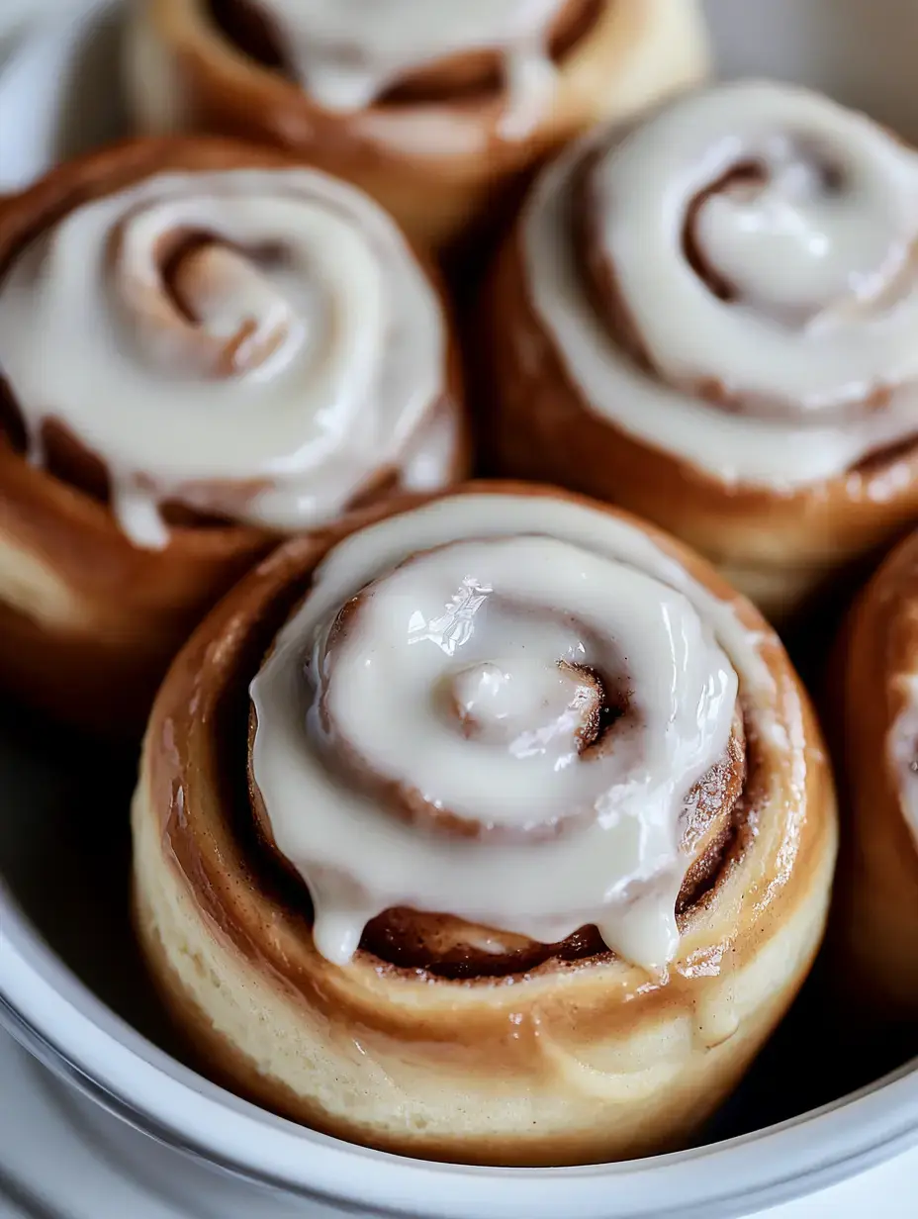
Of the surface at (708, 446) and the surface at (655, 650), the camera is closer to the surface at (655, 650).
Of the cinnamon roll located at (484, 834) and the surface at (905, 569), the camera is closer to the cinnamon roll located at (484, 834).
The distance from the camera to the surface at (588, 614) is 24cm.
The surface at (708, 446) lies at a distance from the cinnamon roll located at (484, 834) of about 7cm.
